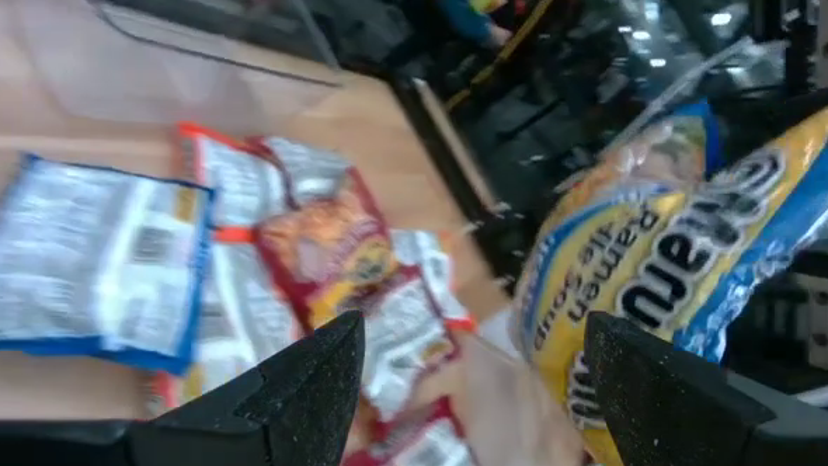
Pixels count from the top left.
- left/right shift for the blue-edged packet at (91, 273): Left by 19.9 cm
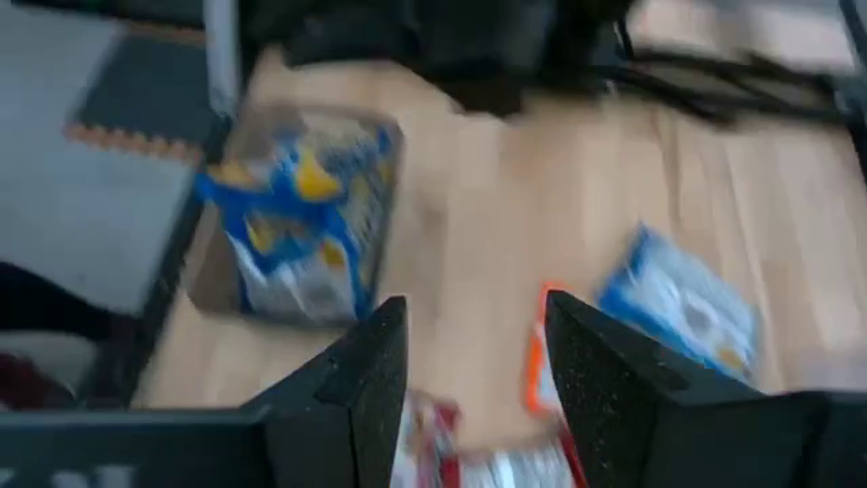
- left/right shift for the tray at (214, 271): Left by 21.5 cm
